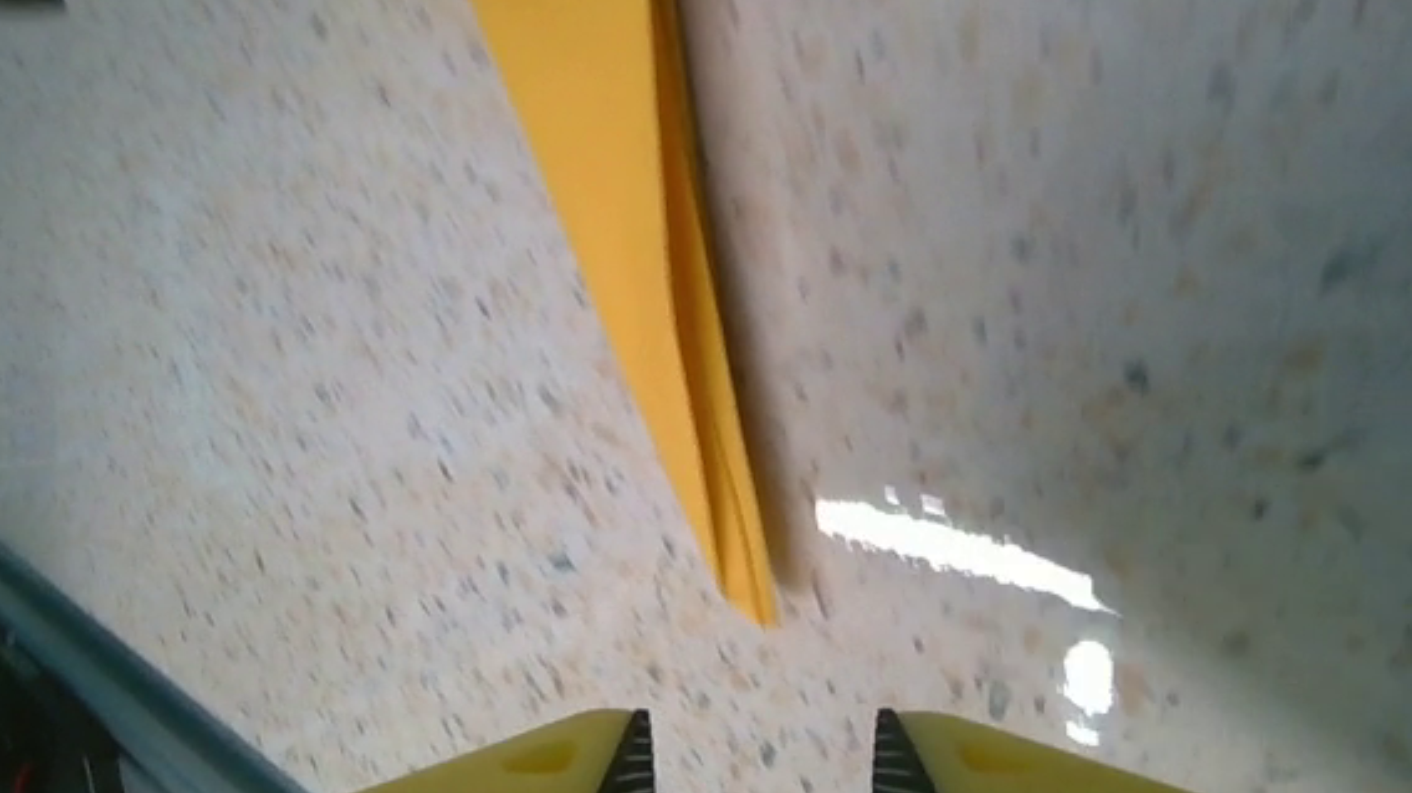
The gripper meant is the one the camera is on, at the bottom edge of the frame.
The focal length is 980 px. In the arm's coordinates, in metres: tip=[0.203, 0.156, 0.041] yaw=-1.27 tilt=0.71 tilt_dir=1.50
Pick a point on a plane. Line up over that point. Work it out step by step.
Plane: pixel (597, 113)
Spot straight below the gripper: (942, 623)
Error right in the picture ≈ -0.055 m
Error up in the picture ≈ 0.063 m
Picture right, in the arm's axes = (cos(yaw), sin(yaw)) = (cos(-1.27), sin(-1.27)) = (0.296, -0.955)
Picture up, in the arm's axes = (-sin(yaw), cos(yaw)) = (0.955, 0.296)
Move = error right × picture right + error up × picture up = -0.055 × (0.296, -0.955) + 0.063 × (0.955, 0.296) = (0.044, 0.071) m
New position = tip + move = (0.203, 0.156) + (0.044, 0.071) = (0.247, 0.227) m
Length of the move = √(0.044² + 0.071²) = 0.084 m
Lined up before moving (within 0.02 m)? 0.084 ≥ 0.02, so no
